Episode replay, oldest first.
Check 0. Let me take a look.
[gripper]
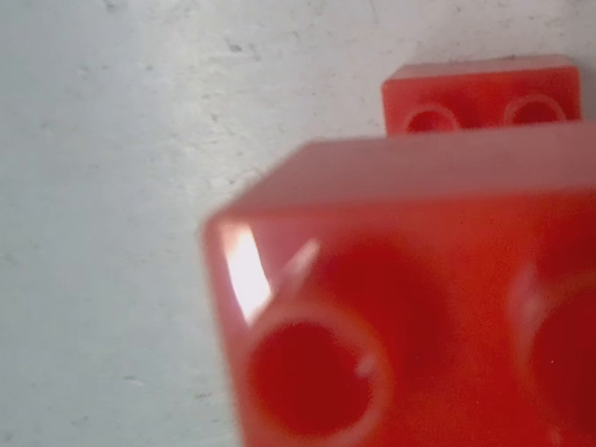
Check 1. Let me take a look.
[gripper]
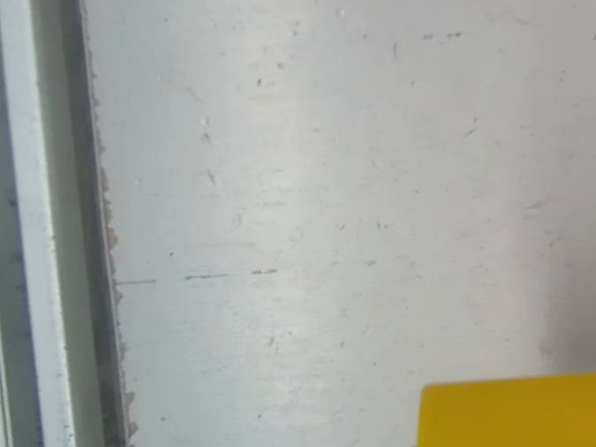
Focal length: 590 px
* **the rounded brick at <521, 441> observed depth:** 8cm
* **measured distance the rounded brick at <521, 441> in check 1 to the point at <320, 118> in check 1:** 11cm
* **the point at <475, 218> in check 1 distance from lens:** 17cm
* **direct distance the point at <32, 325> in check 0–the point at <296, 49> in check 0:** 8cm
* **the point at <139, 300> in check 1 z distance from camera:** 19cm
